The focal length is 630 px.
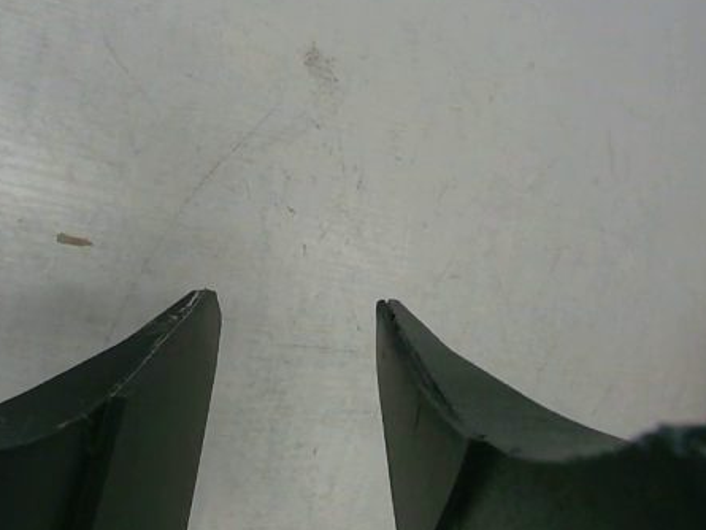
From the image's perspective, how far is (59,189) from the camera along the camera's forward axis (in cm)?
21.5

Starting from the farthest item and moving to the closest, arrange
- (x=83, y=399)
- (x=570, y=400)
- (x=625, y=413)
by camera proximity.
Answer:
(x=625, y=413)
(x=570, y=400)
(x=83, y=399)

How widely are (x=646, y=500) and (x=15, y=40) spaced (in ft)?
0.761

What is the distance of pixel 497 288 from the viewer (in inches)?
13.50

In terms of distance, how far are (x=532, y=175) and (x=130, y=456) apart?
0.310 metres

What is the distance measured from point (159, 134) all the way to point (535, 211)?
21.7cm

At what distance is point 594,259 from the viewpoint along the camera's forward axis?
1.281 ft

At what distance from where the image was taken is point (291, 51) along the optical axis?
10.43 inches

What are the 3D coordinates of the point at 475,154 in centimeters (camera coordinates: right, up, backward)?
(6.4, 5.8, -33.0)

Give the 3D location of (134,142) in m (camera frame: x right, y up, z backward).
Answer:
(-0.083, 0.046, -0.229)

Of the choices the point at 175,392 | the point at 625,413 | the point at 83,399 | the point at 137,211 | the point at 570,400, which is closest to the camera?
the point at 83,399

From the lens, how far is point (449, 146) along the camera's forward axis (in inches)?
12.57

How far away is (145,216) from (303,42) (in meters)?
0.104

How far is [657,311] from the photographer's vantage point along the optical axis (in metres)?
0.432

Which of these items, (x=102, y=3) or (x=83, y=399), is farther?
(x=102, y=3)

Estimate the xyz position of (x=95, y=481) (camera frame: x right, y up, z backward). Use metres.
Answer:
(-0.030, -0.026, -0.073)

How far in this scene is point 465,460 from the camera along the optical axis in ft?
0.208

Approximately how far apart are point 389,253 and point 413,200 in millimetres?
29

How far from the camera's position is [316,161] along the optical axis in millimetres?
275

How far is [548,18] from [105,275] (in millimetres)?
283

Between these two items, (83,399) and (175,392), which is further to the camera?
(175,392)

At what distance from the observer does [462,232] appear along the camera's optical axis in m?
0.327

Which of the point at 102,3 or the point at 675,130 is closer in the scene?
the point at 102,3
